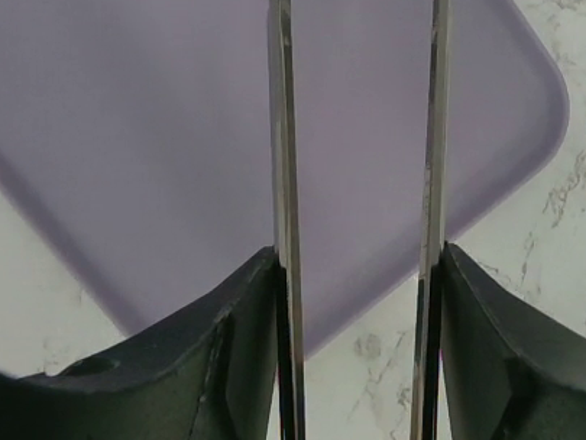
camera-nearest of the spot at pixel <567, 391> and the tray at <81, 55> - the spot at pixel <567, 391>
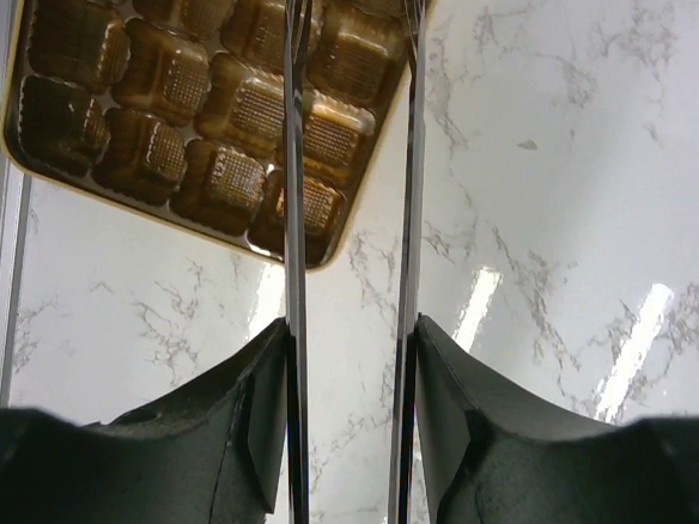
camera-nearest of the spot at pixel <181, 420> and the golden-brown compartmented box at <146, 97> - the spot at pixel <181, 420>
